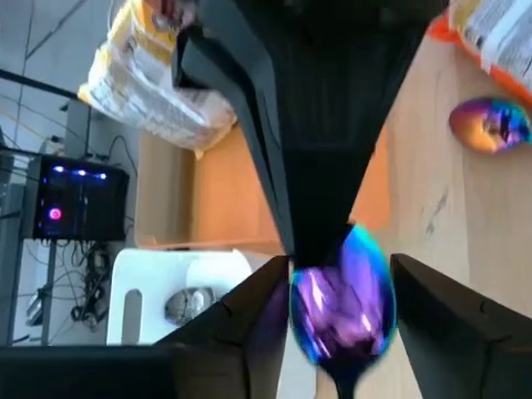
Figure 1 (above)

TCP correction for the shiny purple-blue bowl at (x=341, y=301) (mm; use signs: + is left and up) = -1, -5
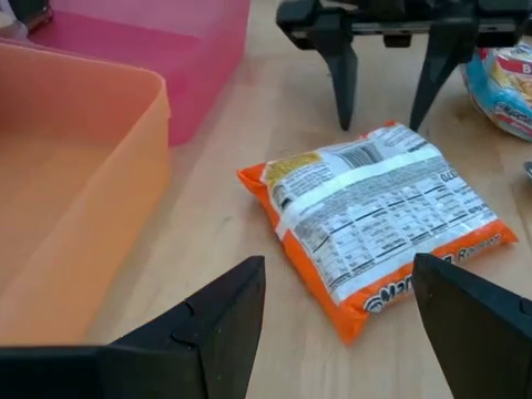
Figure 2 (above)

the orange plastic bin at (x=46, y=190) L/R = left
